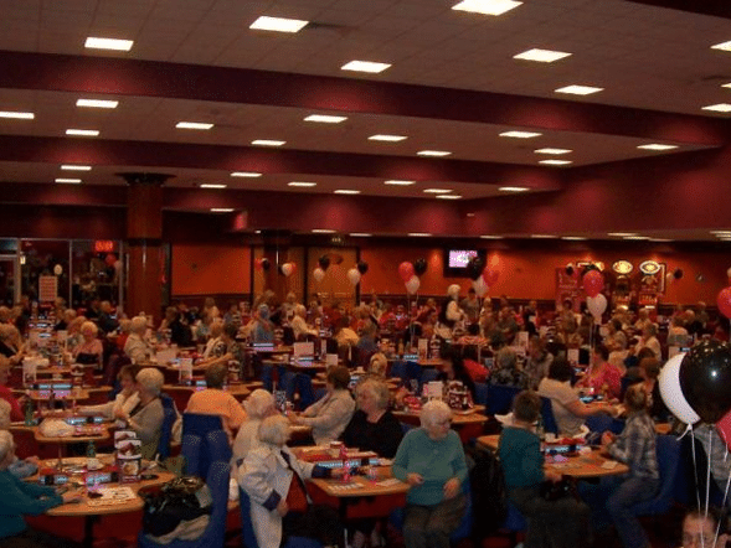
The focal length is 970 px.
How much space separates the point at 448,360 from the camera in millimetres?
10238

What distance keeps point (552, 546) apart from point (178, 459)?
104 inches

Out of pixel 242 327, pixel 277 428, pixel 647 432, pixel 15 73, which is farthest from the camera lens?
pixel 242 327

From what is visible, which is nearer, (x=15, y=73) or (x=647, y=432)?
(x=647, y=432)

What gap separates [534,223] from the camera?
19.8m

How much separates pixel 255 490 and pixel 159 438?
253cm

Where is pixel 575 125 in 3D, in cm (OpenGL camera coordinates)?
(263, 186, -1217)

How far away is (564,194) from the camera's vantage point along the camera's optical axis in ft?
60.3

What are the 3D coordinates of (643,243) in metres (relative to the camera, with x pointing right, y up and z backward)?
(7.56, 0.83, -26.44)

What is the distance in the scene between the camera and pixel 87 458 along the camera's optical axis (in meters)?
6.93

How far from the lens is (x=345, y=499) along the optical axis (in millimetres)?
6690

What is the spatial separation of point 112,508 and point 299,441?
3.20 metres

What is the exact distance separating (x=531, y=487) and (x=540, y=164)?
1150 cm

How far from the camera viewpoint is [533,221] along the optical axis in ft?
65.2

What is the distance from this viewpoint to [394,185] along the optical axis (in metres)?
19.2

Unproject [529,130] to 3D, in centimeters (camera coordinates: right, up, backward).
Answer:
(207, 181, -1225)

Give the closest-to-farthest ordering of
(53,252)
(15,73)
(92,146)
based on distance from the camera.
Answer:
(15,73)
(92,146)
(53,252)

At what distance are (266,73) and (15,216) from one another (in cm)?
1620

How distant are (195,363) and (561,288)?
1670 centimetres

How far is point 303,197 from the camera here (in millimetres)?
22422

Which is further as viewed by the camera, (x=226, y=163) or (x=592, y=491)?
(x=226, y=163)

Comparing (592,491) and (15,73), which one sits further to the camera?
(15,73)

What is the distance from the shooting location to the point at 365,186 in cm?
1967
